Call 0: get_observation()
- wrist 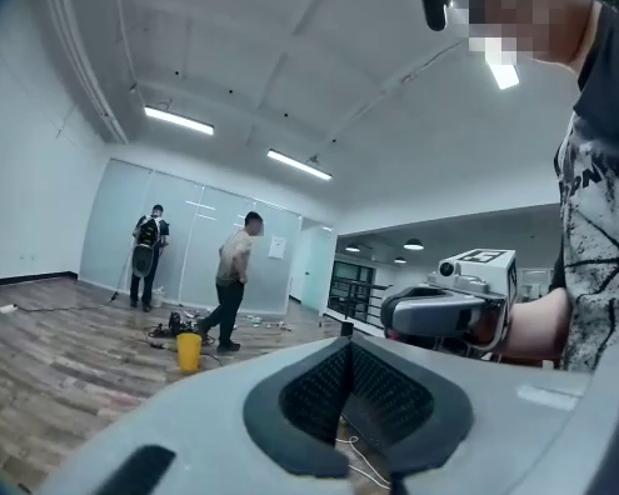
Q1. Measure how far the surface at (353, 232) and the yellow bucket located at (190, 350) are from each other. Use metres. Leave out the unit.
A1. 3.99

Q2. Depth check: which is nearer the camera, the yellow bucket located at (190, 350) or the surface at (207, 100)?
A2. yellow bucket located at (190, 350)

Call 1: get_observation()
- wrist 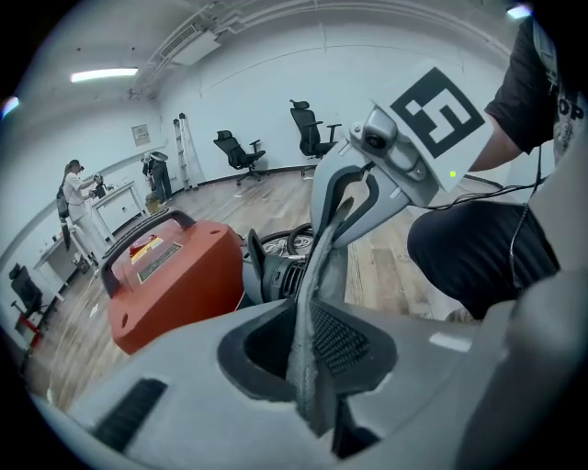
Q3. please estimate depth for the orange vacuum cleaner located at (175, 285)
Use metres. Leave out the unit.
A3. 0.08

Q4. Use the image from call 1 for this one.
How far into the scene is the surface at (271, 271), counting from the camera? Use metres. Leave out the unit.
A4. 0.14

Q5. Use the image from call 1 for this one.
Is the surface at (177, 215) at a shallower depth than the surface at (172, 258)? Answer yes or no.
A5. No

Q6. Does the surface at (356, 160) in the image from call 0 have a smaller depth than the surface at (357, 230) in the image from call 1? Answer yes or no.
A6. No

